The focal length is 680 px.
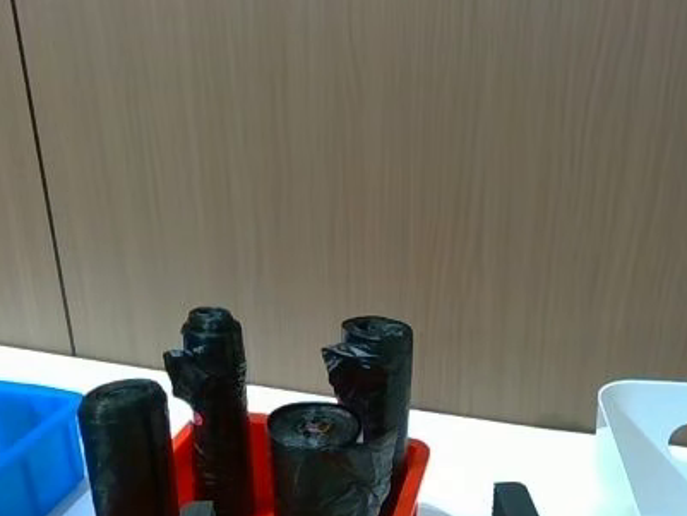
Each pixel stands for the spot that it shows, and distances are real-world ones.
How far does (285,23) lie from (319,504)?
41.3cm

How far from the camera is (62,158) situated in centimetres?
68.3

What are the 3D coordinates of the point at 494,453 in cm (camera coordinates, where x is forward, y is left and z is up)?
(57.5, -13.1, -17.0)

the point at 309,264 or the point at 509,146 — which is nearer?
the point at 509,146

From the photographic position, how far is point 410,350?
16.26 inches

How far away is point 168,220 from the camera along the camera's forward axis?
0.666 meters

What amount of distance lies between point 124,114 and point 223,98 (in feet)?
0.350

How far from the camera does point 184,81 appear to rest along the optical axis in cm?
61.9

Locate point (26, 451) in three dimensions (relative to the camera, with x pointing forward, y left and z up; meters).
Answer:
(0.464, 0.224, -0.137)

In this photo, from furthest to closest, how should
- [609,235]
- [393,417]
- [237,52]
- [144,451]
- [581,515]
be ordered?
[237,52]
[609,235]
[581,515]
[393,417]
[144,451]

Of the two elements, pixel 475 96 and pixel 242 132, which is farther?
pixel 242 132

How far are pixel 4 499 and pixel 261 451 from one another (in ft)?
0.585

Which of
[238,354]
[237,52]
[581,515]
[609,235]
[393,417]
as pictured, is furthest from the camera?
[237,52]

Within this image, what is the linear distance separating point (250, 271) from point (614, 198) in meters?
0.331

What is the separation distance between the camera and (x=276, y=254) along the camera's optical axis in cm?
64.1

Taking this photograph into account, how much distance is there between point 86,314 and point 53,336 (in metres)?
0.060

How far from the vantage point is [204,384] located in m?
0.439

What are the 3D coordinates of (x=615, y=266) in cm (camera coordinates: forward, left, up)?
(54.8, -22.1, -0.7)

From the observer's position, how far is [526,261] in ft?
1.871

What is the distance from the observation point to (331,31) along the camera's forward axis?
1.854 ft

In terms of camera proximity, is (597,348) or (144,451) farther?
(597,348)

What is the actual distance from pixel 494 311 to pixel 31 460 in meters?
0.389

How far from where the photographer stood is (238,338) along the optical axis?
0.447 metres
